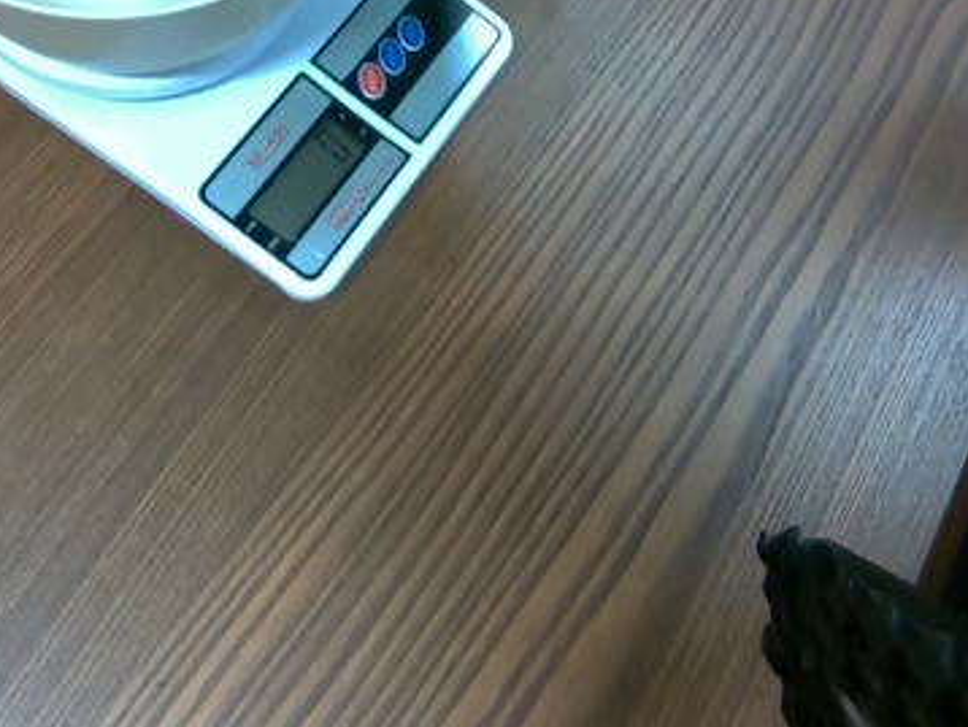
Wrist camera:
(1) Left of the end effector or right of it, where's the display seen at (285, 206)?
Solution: left
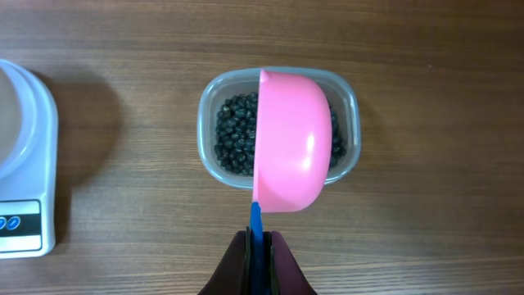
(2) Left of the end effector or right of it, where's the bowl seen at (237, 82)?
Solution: left
